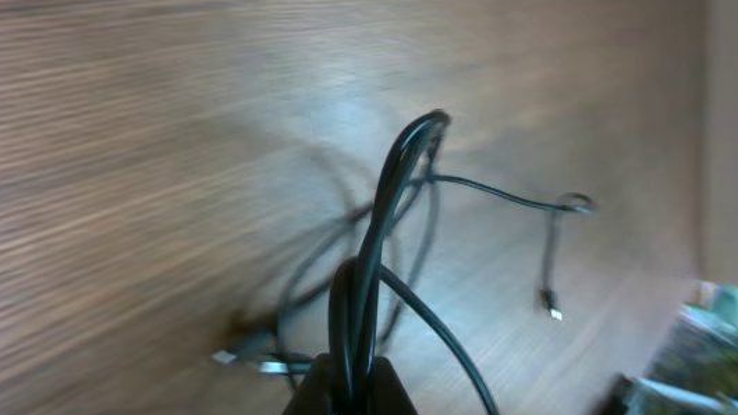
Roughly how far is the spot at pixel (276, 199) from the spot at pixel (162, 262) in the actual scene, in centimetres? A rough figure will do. Just about 5 centimetres.
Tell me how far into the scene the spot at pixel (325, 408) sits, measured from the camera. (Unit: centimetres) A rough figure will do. Its depth is about 7 centimetres.
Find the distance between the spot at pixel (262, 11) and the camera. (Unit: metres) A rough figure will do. The depth is 0.19 metres.
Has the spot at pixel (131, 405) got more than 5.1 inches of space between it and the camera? Yes.
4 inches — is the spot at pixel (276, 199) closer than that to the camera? No.
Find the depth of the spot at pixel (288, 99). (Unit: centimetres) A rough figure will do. Maybe 20 centimetres.
